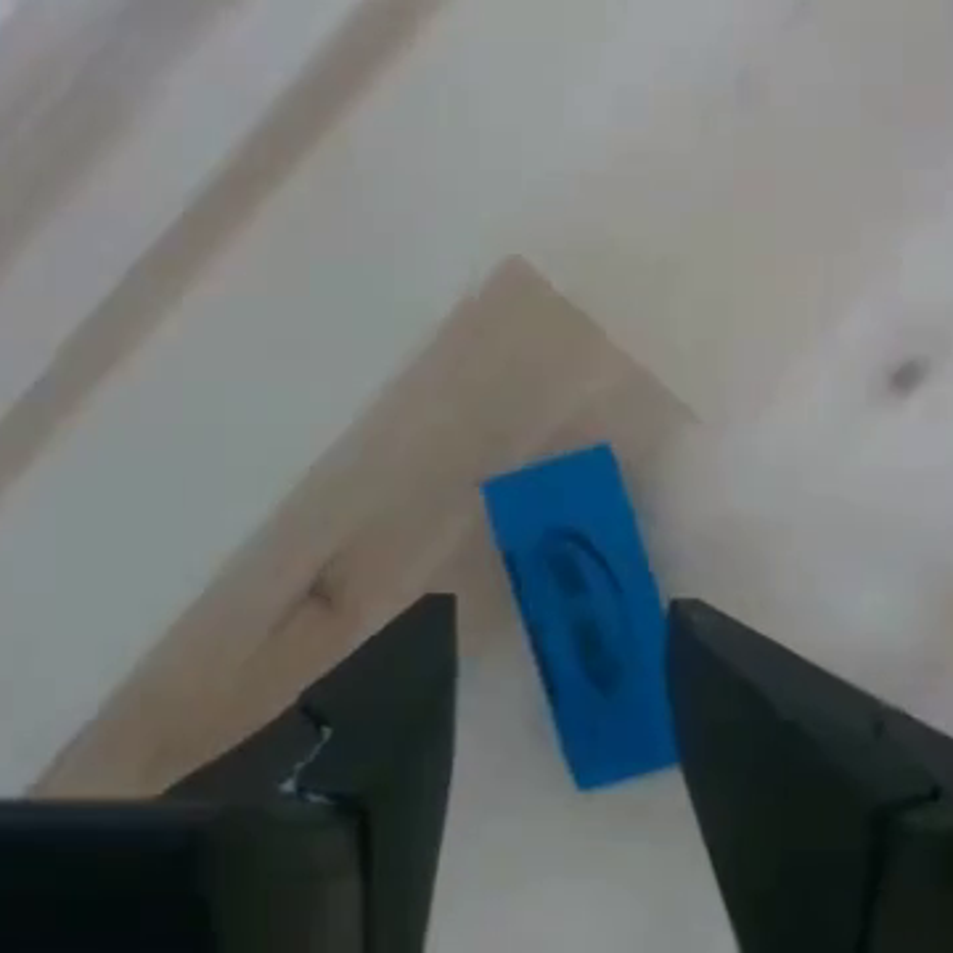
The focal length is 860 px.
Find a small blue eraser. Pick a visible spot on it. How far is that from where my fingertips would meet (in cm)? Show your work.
Where the fingertips would meet: at (564, 627), depth ≈ 10.9 cm
Small blue eraser: at (583, 615), depth ≈ 12.4 cm
Ahead = object depth - fingertip depth = 12.4 - 10.9 = 1.5 cm
Right of the fingertips ≈ 0.4 cm
Down from the fingertips ≈ 0.1 cm
Distance = √(ahead² + right² + down²) = √(1.5² + 0.4² + 0.1²) = 1.6 cm
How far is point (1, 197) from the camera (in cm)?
13.9
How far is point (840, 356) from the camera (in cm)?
12.7
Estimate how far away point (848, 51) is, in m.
0.126
